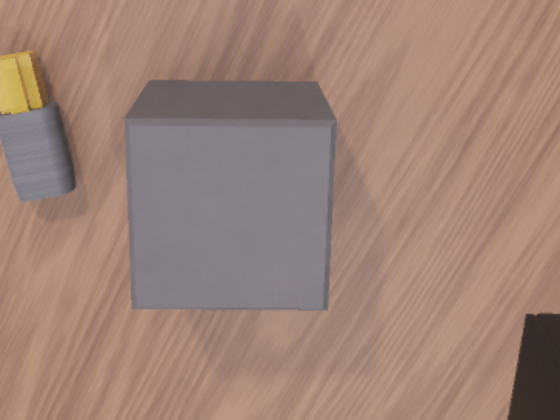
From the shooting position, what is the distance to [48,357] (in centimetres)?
23.1

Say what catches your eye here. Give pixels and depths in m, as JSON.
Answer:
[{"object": "cube", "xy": [230, 196], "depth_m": 0.165}, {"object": "plug", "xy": [31, 130], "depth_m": 0.193}]

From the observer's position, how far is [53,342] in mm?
229

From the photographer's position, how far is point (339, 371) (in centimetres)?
23.7

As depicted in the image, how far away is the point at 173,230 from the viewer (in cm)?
16.7

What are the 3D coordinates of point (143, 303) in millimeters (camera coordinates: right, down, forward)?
(-32, 22, 173)

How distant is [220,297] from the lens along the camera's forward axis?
0.17 metres

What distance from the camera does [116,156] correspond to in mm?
208

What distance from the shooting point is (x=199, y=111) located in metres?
0.17

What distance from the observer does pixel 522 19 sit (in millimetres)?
200

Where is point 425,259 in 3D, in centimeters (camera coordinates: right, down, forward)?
(4.4, 1.5, 22.5)
